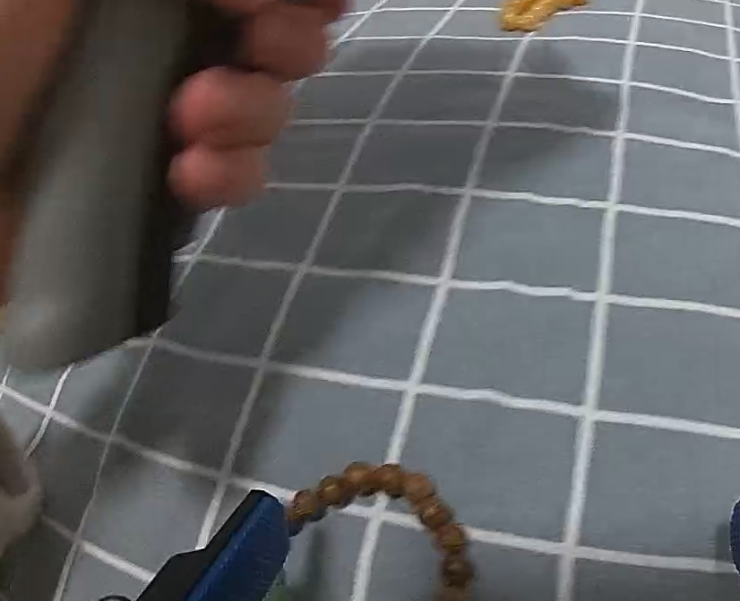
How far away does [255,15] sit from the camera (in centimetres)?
10.8

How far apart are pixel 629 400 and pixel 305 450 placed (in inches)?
3.52

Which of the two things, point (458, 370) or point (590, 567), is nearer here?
point (590, 567)

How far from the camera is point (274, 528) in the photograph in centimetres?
10.5

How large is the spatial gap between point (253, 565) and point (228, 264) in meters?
0.125

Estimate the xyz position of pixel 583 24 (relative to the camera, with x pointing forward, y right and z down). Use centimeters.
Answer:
(23.6, 9.7, -14.1)

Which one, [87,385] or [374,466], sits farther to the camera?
[87,385]

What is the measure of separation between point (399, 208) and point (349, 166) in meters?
0.034

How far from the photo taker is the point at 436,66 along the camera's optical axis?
0.238 meters

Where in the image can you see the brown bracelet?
[402,586]

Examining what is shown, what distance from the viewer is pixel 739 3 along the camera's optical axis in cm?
23.2

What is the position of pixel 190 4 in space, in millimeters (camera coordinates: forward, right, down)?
(101, -42, -62)

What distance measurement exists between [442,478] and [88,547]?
4.70 inches

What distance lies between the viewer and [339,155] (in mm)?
217

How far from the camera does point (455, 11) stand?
0.272m

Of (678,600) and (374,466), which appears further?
(374,466)

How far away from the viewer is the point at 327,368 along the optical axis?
0.163 m

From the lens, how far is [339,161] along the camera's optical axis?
0.704 feet
